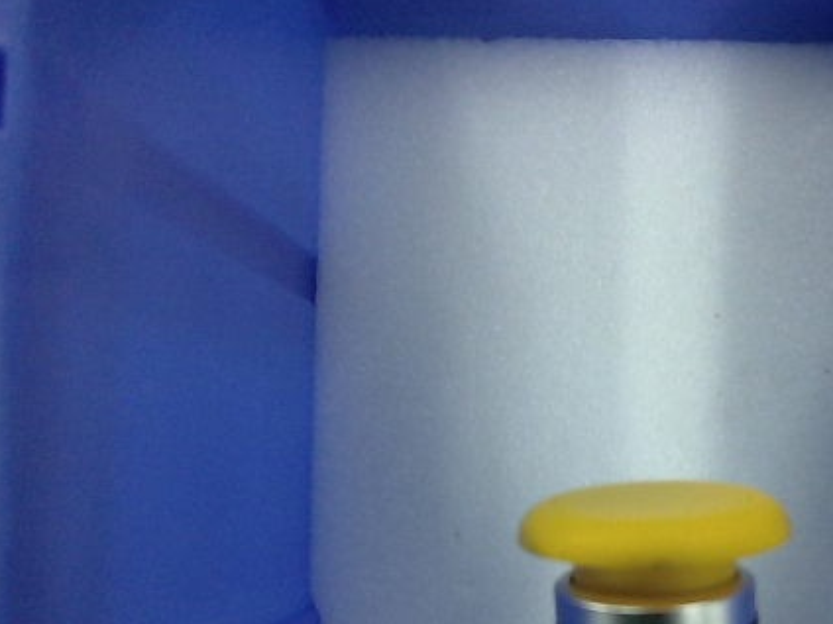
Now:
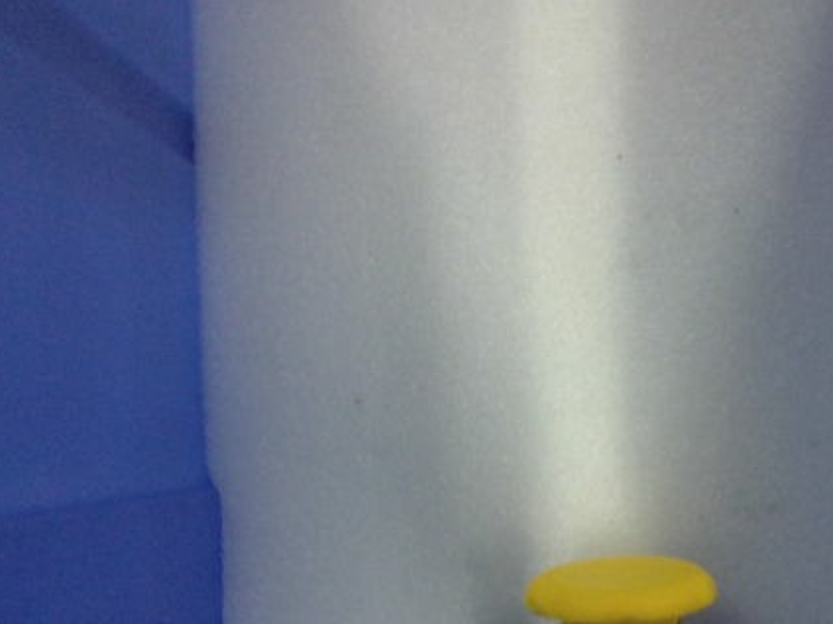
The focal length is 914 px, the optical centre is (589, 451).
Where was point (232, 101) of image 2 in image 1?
[356, 247]
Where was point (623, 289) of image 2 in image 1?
[716, 439]
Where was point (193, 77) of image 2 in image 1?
[321, 225]
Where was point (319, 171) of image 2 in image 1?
[433, 316]
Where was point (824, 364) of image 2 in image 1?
out of view
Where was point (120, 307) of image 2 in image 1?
[256, 454]
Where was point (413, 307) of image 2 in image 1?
[515, 447]
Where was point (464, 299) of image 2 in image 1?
[564, 442]
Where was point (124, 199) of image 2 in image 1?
[265, 353]
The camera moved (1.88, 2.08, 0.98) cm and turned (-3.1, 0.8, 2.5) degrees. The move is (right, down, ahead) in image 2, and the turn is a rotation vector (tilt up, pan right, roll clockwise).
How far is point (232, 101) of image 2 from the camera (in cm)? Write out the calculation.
In image 1: (356, 247)
Lens distortion: small
With the camera's turn undone = (356, 247) rotated by (3.1, -0.8, -2.5) degrees = (329, 204)
Disparity in y = 204 - 101 = 103 px
Pixels from centre = 204 - 451 = -247 px
Depth = (focal length * move down - pixels from centre * move ahead) / disparity = (914 * 2.08 - (-247) * 0.98) / 103 = (1901.12 - (-242.06)) / 103 = 2143.18 / 103 = 20.8 cm
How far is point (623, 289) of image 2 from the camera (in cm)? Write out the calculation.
In image 1: (716, 439)
Lens distortion: small
With the camera's turn undone = (716, 439) rotated by (3.1, -0.8, -2.5) degrees = (702, 384)
Disparity in y = 384 - 289 = 95 px
Pixels from centre = 384 - 451 = -67 px
Depth = (focal length * move down - pixels from centre * move ahead) / disparity = (914 * 2.08 - (-67) * 0.98) / 95 = (1901.12 - (-65.66)) / 95 = 1966.78 / 95 = 20.7 cm
